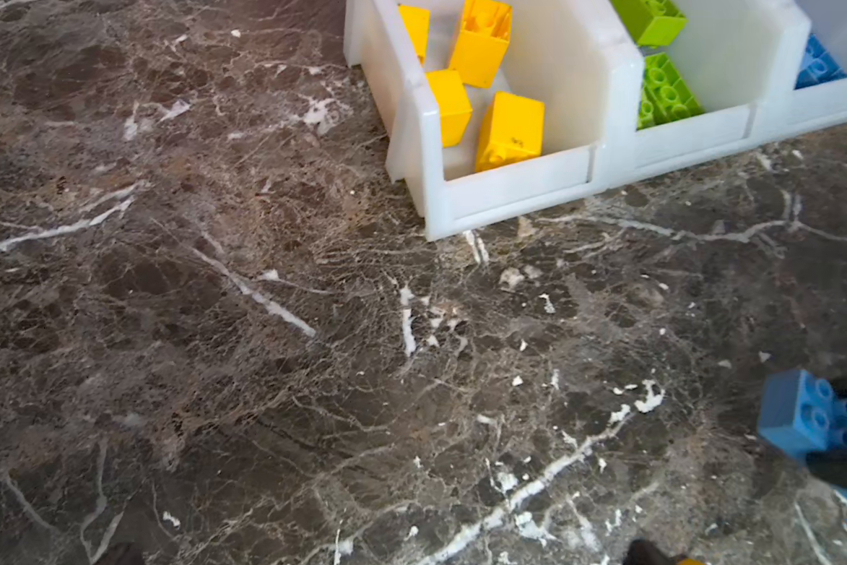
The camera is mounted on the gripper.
The yellow lego at (485, 23) width, in m? Leave out the unit.
Answer:
0.033
Say the depth of the on-edge blue lego at (817, 71). Answer in m. Leave out the unit.
Answer:
0.358
